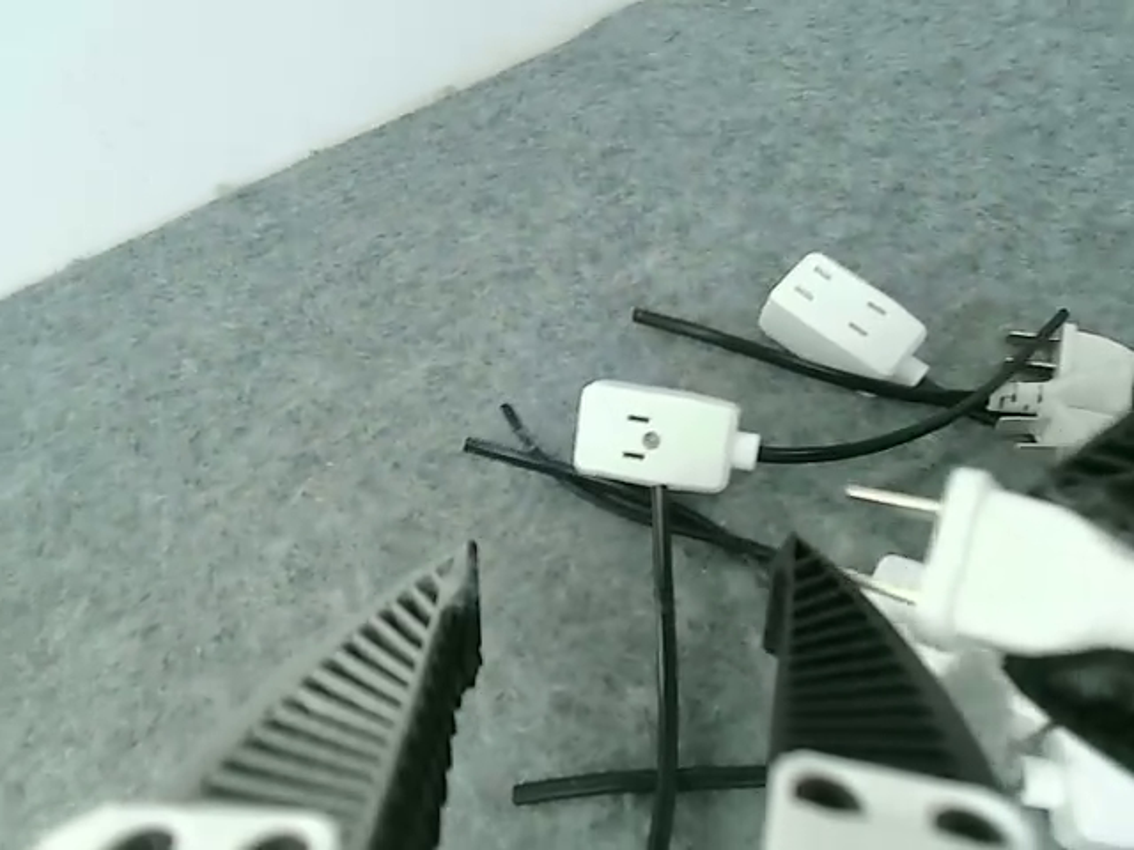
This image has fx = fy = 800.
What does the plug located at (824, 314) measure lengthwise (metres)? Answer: From one end to the other, the plug located at (824, 314) is roughly 0.057 meters.
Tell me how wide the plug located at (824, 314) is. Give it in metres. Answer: The breadth of the plug located at (824, 314) is about 0.031 meters.
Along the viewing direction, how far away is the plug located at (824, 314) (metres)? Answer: The scene depth at the plug located at (824, 314) is 0.271 meters.
